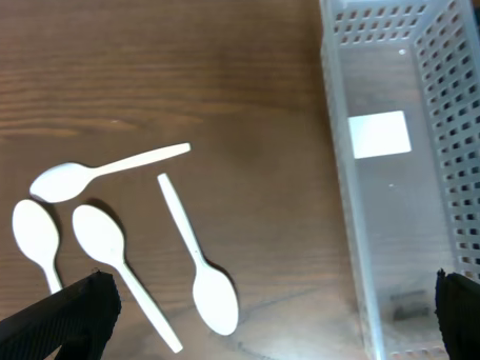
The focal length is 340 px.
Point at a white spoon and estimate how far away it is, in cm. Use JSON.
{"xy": [35, 232], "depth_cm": 33.4}
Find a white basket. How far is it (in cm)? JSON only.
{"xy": [428, 192], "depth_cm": 35.2}
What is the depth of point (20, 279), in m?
0.334
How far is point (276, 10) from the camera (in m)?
0.385
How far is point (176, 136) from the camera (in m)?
0.359
